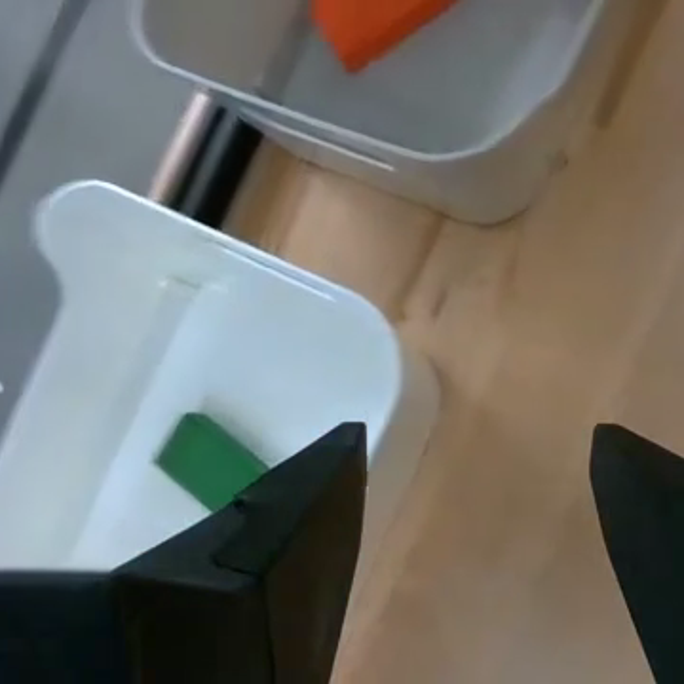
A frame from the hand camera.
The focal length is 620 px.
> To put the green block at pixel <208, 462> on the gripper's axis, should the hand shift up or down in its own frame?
Down.
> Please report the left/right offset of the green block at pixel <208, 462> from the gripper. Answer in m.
Left: 0.099 m.
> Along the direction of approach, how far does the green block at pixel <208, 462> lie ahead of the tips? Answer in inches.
4.5 in.
